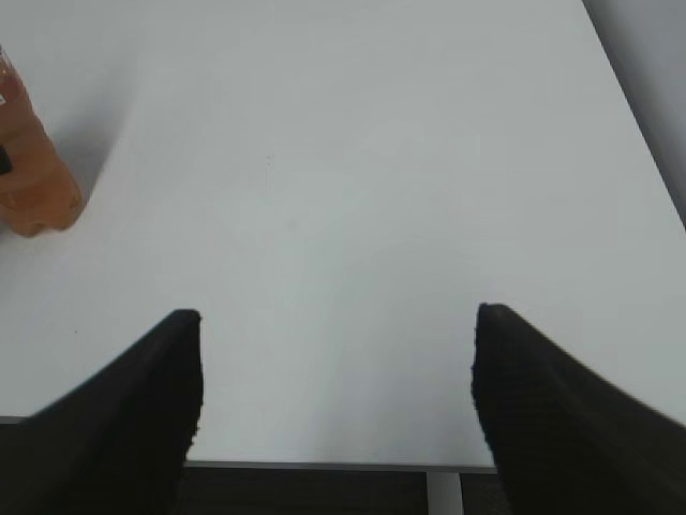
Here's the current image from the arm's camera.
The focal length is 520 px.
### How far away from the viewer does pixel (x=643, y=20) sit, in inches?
about 21.1 in

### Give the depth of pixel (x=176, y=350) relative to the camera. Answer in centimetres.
about 10.2 cm

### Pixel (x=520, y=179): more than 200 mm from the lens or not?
yep

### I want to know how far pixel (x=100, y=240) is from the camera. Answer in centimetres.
about 43.1 cm

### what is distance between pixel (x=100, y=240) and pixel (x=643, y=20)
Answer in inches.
about 21.9 in

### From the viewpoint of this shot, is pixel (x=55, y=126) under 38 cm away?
nope

